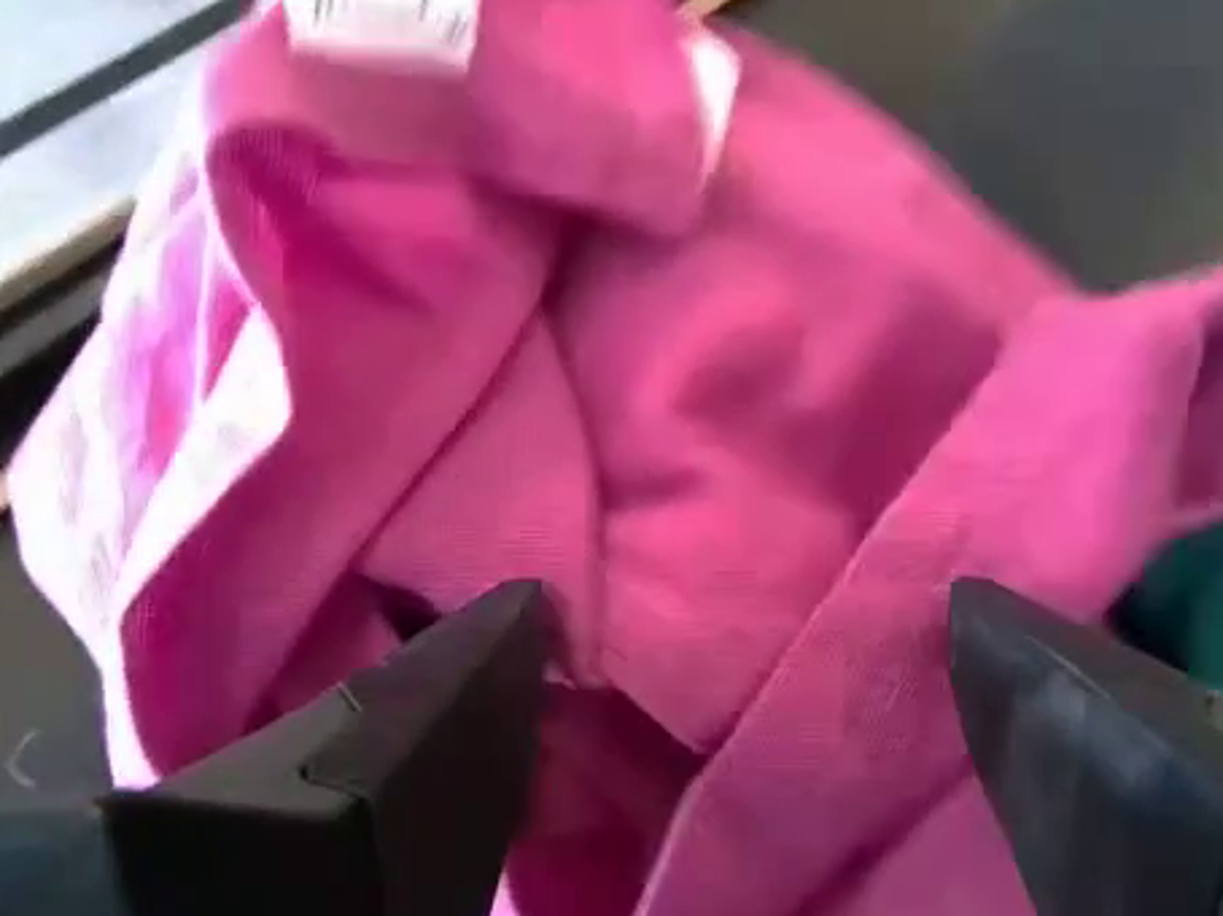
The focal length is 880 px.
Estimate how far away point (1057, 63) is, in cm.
20.3
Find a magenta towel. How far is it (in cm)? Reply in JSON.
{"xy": [577, 324], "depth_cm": 11.9}
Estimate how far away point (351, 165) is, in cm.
10.1
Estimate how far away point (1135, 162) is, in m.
0.190
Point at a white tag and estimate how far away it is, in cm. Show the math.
Location: (405, 20)
Edge pixels: (289, 24), (475, 24)
Span in pixels = 475 − 289 = 186 px
Actual span ≈ 2.0 cm
Depth = focal length × actual span ÷ span in pixels = 880 × 2.0 ÷ 186 = 9.5 cm
